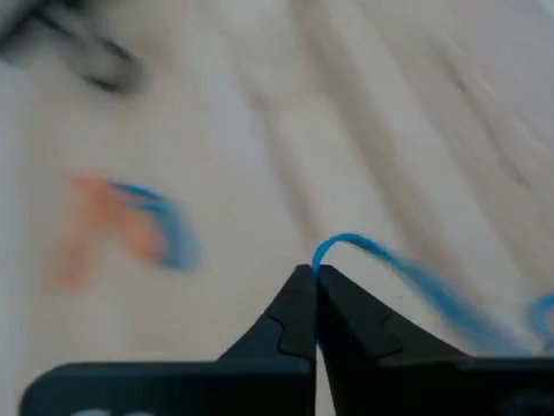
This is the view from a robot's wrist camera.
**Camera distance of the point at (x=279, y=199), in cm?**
22.6 centimeters

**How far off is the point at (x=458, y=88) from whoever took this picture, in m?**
0.227 meters

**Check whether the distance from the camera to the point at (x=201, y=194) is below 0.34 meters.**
Yes

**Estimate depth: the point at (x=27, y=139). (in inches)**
11.3 inches

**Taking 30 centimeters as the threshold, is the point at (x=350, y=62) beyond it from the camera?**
No

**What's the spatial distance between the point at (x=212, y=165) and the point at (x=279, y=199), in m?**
0.052 meters

